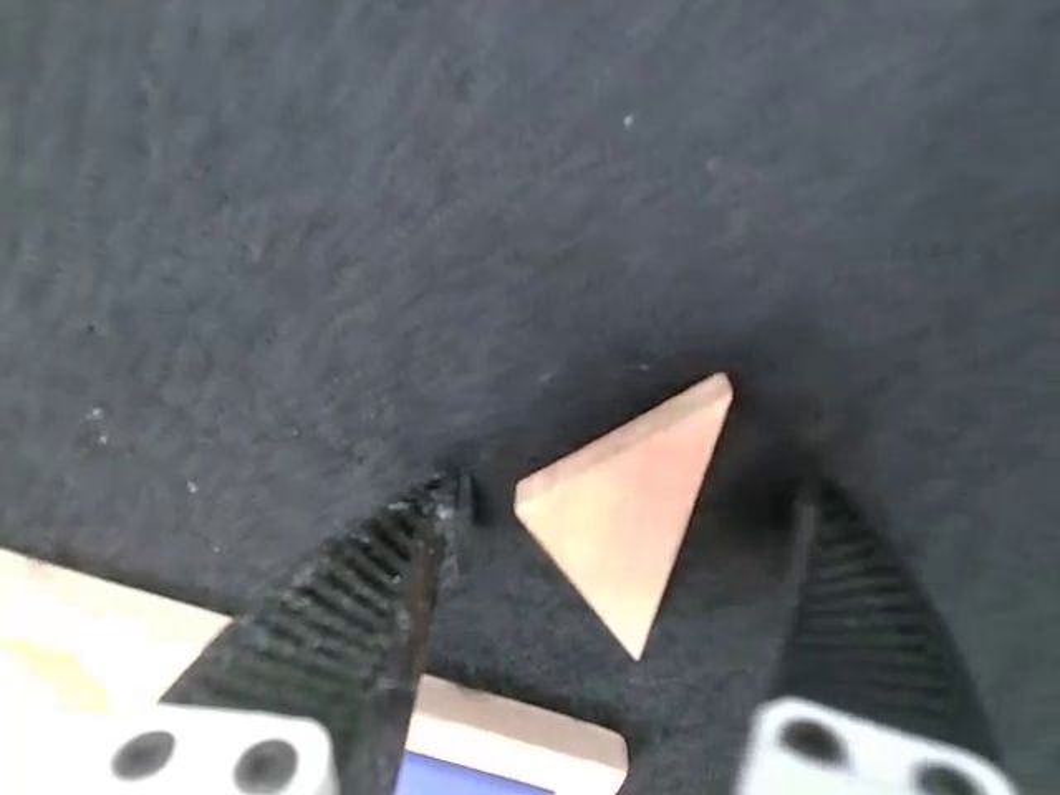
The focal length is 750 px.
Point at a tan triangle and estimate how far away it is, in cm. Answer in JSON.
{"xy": [608, 509], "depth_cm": 10.6}
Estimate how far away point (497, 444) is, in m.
0.115
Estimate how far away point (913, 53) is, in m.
0.090
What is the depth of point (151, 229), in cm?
10.3
